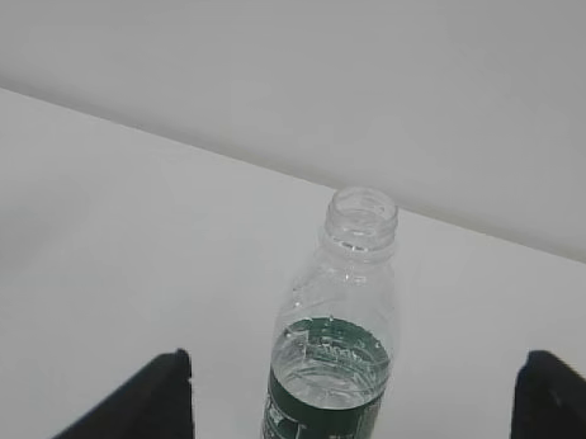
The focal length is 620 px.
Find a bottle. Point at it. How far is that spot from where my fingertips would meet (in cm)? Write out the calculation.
Where the fingertips would meet: at (350, 374), depth ≈ 12.1 cm
Bottle: at (335, 324), depth ≈ 27.3 cm
Ahead = object depth - fingertip depth = 27.3 - 12.1 = 15.2 cm
Right of the fingertips ≈ -0.8 cm
Down from the fingertips ≈ 1.0 cm
Total distance = √(ahead² + right² + down²) = √(15.2² + (-0.8)² + 1.0²) = 15.3 cm
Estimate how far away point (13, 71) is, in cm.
63.2
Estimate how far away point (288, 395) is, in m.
0.289
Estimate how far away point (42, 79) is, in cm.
62.8
